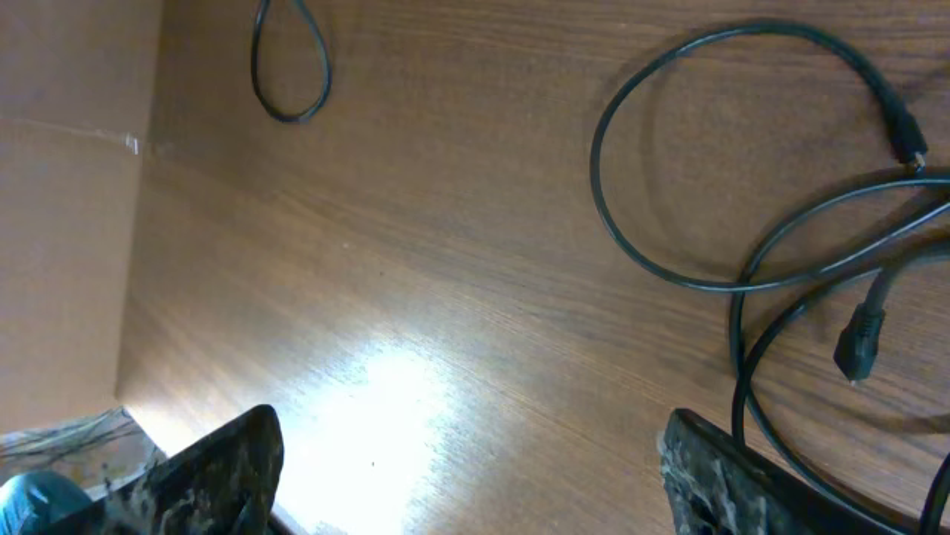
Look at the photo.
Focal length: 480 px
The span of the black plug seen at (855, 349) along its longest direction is 3.2 cm.
